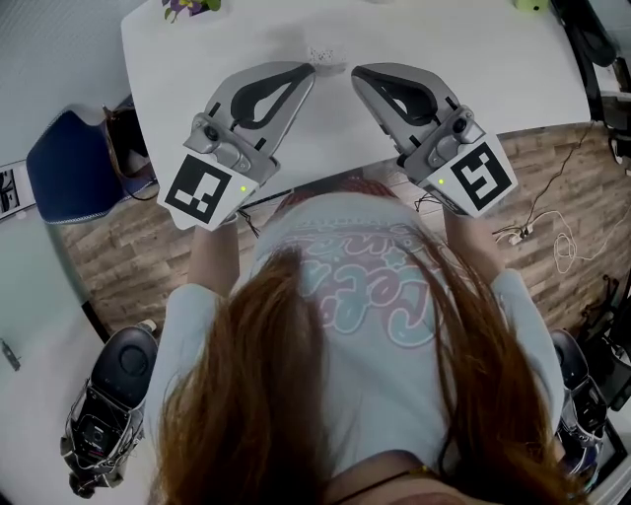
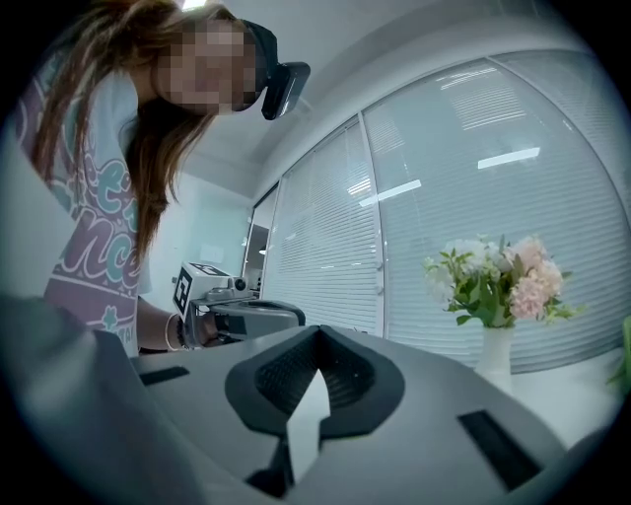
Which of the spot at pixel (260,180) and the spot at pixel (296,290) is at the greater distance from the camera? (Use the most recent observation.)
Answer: The spot at pixel (260,180)
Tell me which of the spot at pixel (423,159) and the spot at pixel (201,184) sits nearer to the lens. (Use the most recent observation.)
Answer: The spot at pixel (423,159)
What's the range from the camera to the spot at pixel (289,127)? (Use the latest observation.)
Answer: 1848 mm
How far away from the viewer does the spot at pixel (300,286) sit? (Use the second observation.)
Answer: 964 mm
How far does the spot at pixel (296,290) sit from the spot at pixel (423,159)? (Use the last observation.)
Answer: 1018 mm
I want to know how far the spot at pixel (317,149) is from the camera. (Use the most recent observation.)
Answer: 1198 mm
